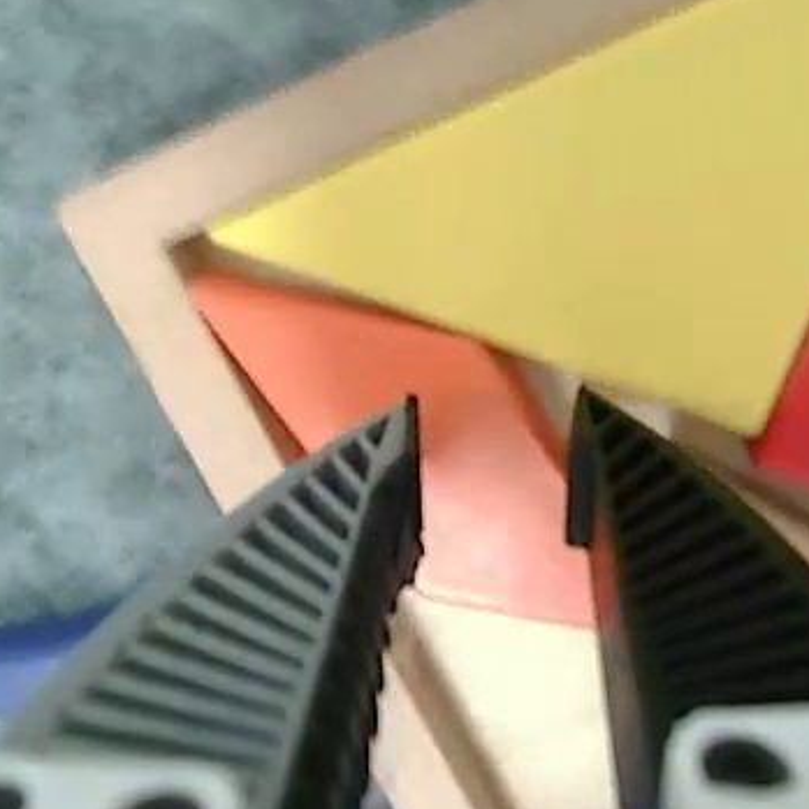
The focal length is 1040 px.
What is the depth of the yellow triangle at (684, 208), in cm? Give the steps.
Physical span ~ 4.6 cm
Endpoints: (608, 45), (774, 400)
Span in the image = sqrt((774 - 608)**2 + (400 - 45)**2) = 392 px
Distance from the camera = focal length * physical span / span in the image = 1040 * 4.6 / 392 = 12.2 cm
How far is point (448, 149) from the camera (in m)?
0.118
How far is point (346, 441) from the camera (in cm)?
11.1
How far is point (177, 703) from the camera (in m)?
0.081
